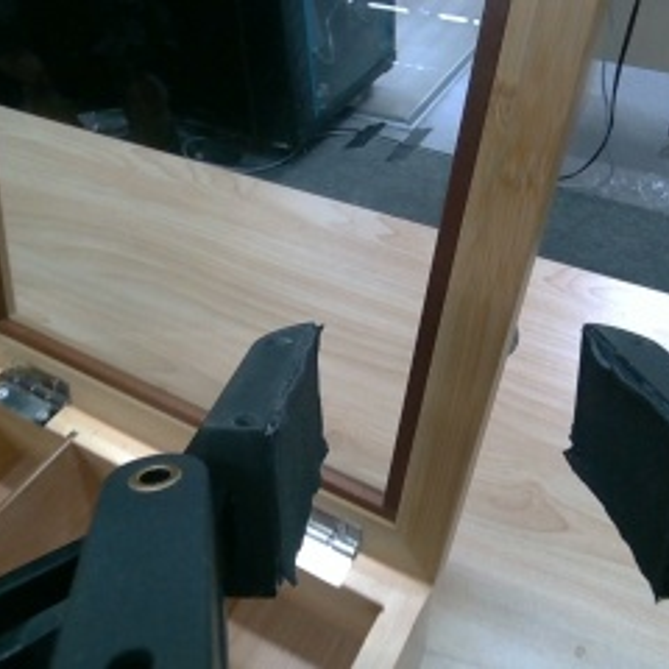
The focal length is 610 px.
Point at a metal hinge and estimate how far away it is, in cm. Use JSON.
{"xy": [26, 388], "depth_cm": 25.0}
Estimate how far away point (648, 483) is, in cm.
7.7
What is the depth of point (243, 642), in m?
0.246
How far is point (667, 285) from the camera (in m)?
1.353
